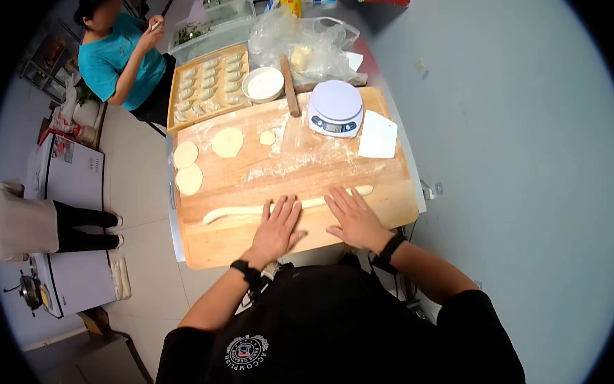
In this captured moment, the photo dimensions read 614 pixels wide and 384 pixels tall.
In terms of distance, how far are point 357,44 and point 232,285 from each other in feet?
2.88

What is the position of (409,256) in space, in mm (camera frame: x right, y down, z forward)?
(206, 127, 380)

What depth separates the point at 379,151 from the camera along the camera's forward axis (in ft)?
1.88

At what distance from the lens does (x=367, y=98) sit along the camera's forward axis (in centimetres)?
60.1

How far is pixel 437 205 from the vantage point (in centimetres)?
91.0

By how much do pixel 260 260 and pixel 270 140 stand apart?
32.1 cm

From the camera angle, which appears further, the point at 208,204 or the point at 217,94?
the point at 217,94

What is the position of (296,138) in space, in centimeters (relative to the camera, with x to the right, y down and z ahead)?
(-3.0, -14.8, 58.4)

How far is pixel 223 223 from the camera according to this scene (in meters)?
0.55

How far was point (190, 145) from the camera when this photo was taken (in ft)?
1.90

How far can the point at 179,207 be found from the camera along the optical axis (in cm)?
55.5

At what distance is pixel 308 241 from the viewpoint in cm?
53.8

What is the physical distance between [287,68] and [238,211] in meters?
0.47

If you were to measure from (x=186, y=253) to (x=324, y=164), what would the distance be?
0.47m

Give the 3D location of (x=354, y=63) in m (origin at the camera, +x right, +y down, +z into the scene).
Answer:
(0.164, -0.456, 0.644)

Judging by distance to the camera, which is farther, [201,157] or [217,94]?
[217,94]

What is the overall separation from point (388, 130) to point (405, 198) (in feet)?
0.66

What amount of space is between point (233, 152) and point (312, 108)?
25.6 centimetres

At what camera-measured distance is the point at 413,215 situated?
56.1 cm

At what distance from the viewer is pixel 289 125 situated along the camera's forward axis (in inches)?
23.18
